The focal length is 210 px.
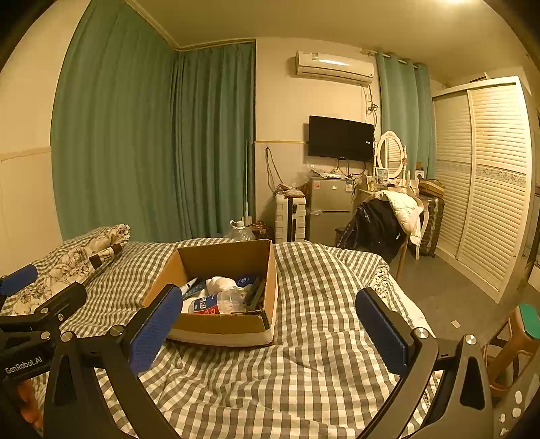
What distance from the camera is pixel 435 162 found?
1.887 meters

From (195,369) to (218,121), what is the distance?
2.246 metres

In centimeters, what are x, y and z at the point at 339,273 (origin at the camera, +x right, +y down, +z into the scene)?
(14.3, 9.5, 40.5)

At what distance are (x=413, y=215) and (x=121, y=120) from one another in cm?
207.1

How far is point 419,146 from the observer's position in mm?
1885

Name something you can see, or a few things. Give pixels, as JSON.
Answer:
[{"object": "wooden stool", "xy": [516, 344]}]

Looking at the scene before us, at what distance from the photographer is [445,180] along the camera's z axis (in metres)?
1.741

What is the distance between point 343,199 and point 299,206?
16.70 inches

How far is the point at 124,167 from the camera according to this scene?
1.240 meters

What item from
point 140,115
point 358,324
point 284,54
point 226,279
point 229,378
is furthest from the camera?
point 284,54

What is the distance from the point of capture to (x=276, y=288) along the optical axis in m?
0.398

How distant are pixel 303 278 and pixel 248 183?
75.38 inches

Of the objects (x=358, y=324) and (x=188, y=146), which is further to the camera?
(x=188, y=146)

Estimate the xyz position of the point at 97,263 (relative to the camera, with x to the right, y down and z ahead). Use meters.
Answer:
(-0.534, 0.114, 0.472)

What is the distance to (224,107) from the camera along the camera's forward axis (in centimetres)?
196.1

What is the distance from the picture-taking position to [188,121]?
78.75 inches

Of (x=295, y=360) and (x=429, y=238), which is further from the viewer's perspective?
(x=429, y=238)

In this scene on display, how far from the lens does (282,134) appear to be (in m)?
2.032
